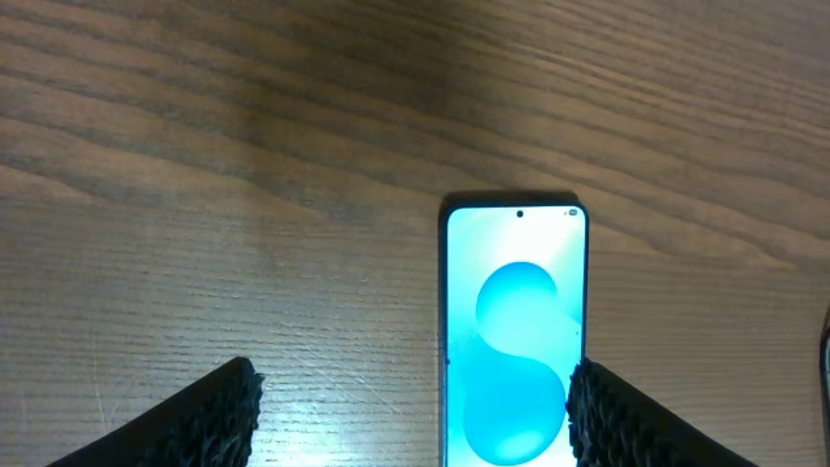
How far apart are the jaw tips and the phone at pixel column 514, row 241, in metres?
0.118 metres
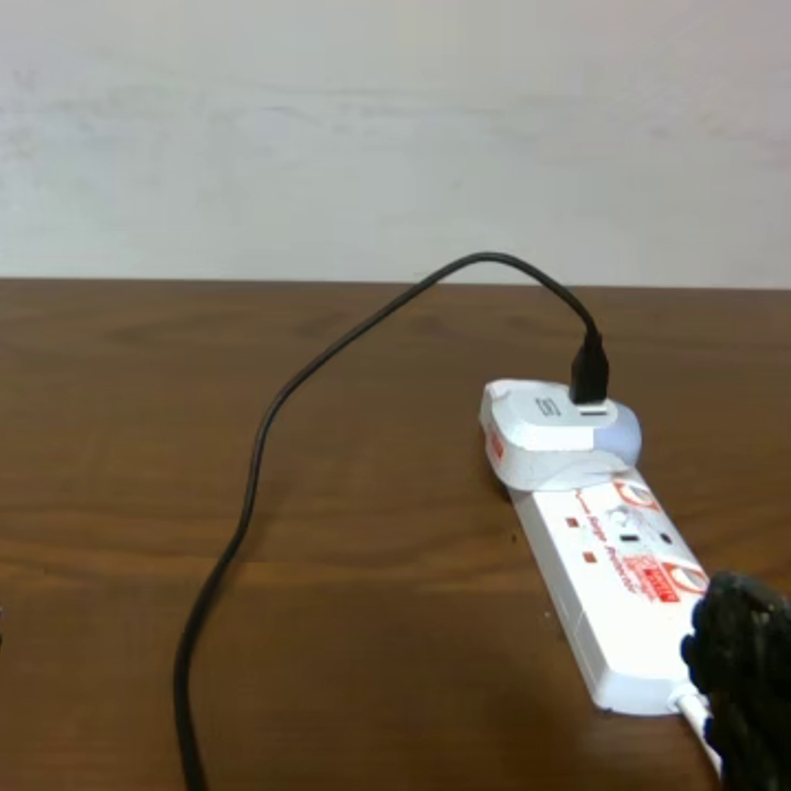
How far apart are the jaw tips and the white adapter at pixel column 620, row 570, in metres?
0.243 metres
